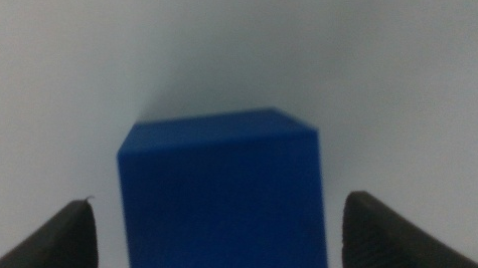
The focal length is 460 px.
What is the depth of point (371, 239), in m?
0.10
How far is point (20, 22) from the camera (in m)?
0.15
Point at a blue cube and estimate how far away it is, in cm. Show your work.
Location: (220, 171)
Edge pixels: (125, 213), (321, 199)
Size in the image = sqrt((321 - 125)^2 + (213 - 199)^2) = 196 px
True size ≈ 5.3 cm
Distance from the camera = focal length * true size / size in the image = 460 * 5.3 / 196 = 12.4 cm
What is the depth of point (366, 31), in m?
0.16
